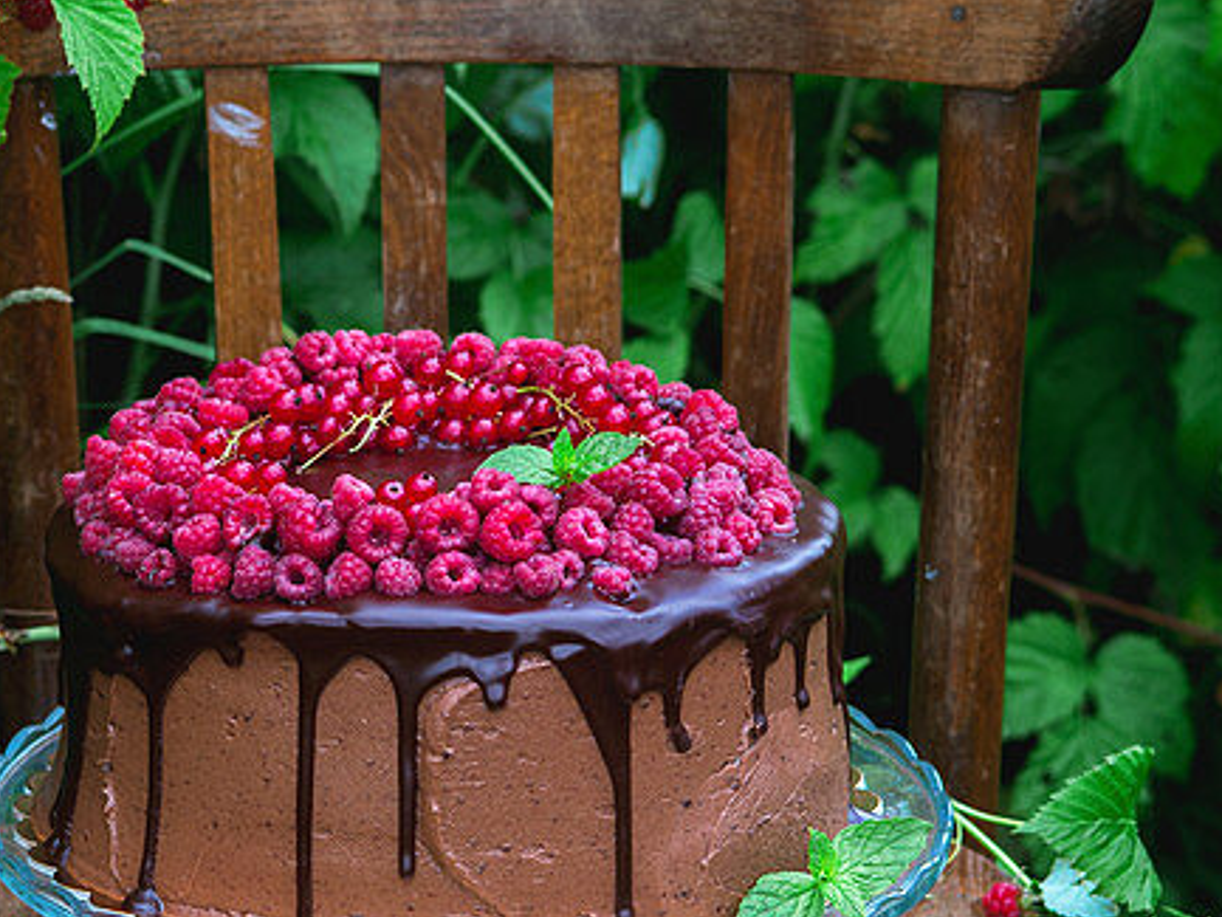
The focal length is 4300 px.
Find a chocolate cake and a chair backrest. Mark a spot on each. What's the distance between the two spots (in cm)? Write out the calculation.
Chocolate cake: at (438, 658), depth: about 119.6 cm
Chair backrest: at (591, 4), depth: about 148.7 cm
Offset across the image: about 22.3 cm
Depth offset = 148.7 - 119.6 = 29.1 cm
Straight-line distance = sqrt(offset across the image^2 + depth offset^2) = sqrt(22.3^2 + 29.1^2) = 36.7 cm
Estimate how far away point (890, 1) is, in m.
1.444
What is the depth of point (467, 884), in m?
1.211
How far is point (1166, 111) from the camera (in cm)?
178.7
